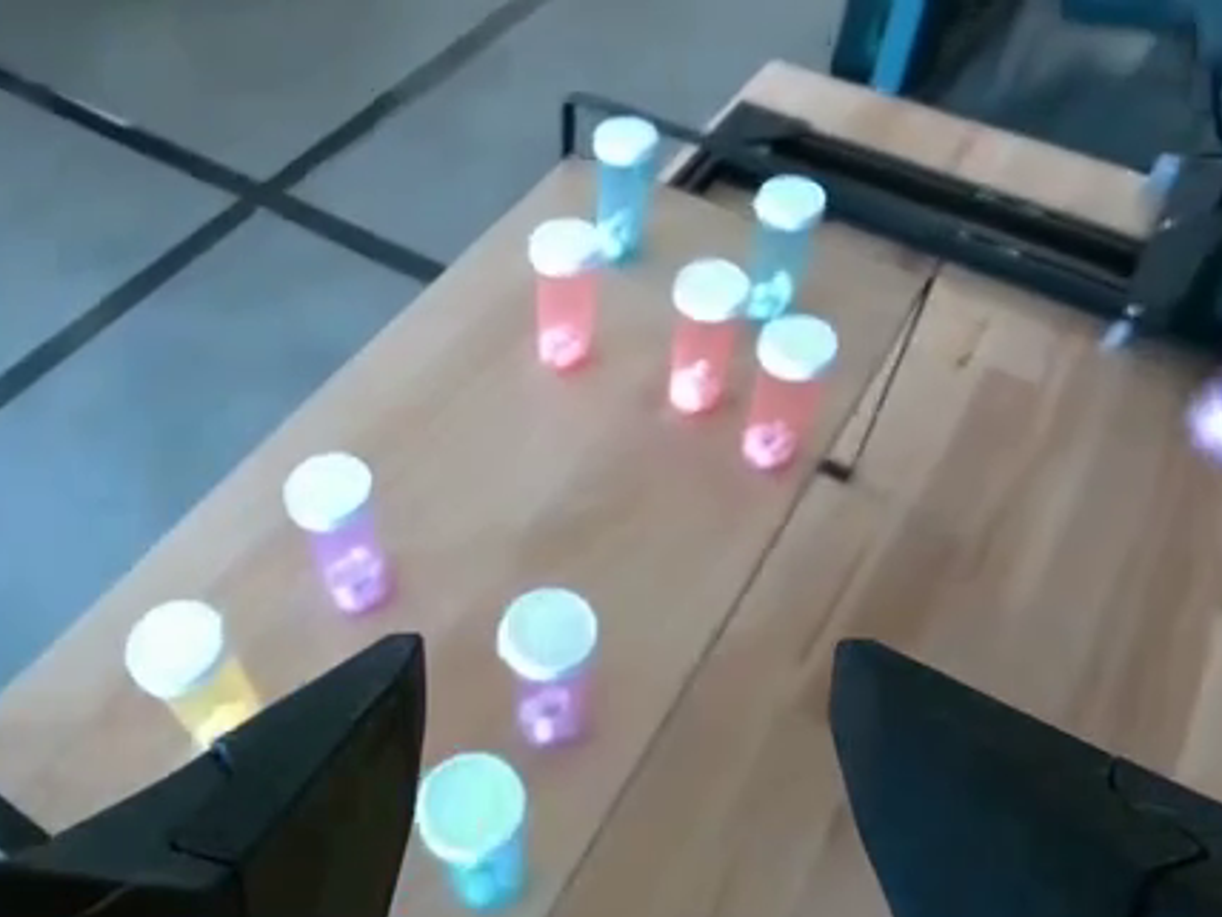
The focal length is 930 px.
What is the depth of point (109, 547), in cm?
153.0
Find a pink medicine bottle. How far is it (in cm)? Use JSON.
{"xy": [332, 481], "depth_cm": 29.0}
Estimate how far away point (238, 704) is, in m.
0.29
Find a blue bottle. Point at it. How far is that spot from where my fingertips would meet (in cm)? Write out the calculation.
Where the fingertips would meet: pixel (648, 683), depth ≈ 11.0 cm
Blue bottle: pixel (623, 141), depth ≈ 40.0 cm
Forward = object depth - fingertip depth = 40.0 - 11.0 = 29.0 cm
Right of the fingertips ≈ 1.6 cm
Down from the fingertips ≈ -18.4 cm
Distance = √(forward² + right² + down²) = √(29.0² + 1.6² + (-18.4)²) = 34.4 cm
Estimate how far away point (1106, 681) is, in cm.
47.4
